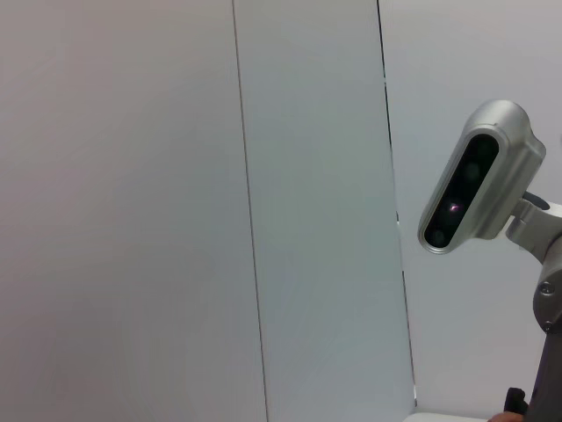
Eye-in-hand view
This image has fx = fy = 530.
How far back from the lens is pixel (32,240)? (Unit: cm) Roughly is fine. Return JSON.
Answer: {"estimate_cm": 35}
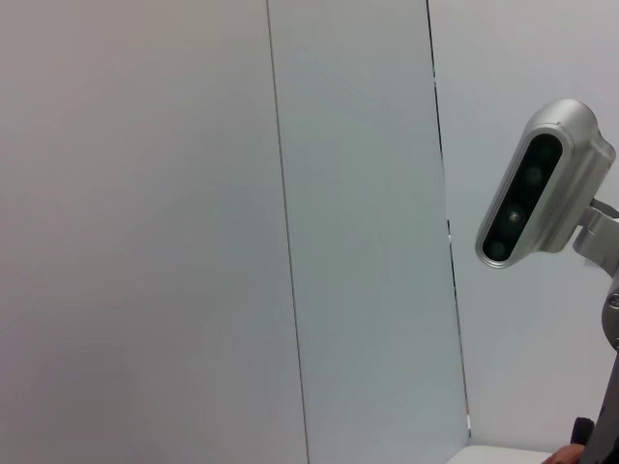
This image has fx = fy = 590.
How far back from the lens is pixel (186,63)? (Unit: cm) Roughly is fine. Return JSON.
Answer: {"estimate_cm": 46}
